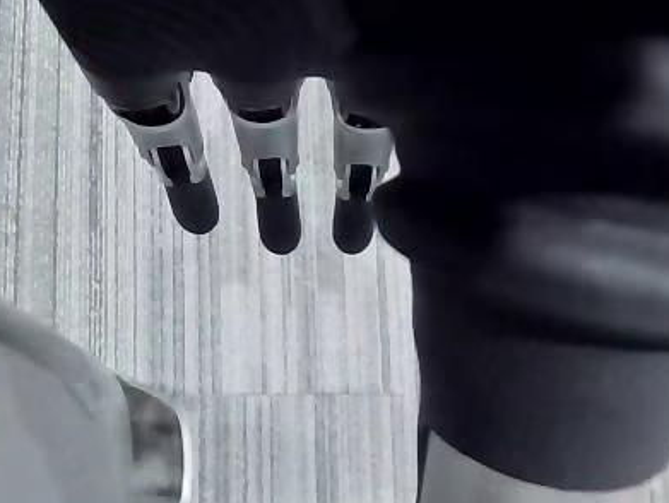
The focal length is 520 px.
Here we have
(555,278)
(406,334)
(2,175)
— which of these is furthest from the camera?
(406,334)

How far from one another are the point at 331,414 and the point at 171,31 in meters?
0.474

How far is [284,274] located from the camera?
52.1 centimetres

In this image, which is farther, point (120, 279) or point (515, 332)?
point (120, 279)

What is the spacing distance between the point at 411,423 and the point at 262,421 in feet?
0.553

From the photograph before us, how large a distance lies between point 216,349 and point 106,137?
206mm

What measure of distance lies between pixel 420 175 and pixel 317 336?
0.470m

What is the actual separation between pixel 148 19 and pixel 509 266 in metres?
0.055

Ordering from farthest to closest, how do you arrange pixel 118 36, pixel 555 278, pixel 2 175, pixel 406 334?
pixel 406 334
pixel 2 175
pixel 118 36
pixel 555 278

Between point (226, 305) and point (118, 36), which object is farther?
point (226, 305)

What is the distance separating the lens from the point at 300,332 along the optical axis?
513 mm

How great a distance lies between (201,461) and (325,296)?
0.197 metres

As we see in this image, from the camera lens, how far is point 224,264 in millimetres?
498

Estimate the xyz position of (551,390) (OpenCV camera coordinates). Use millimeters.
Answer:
(26, 17, 58)

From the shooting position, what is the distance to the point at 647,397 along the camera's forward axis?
0.058m

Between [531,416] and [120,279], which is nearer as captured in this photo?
[531,416]

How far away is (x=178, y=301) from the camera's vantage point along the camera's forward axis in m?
0.472

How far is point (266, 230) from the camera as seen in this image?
0.173m

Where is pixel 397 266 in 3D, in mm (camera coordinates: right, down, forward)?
(72, 17, 583)

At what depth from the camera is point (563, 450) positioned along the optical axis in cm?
6.1

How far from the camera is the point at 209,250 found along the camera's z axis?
49.5cm

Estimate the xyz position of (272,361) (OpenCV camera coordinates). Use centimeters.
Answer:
(-6.0, 10.7, 49.4)

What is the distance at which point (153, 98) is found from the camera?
10.7 centimetres
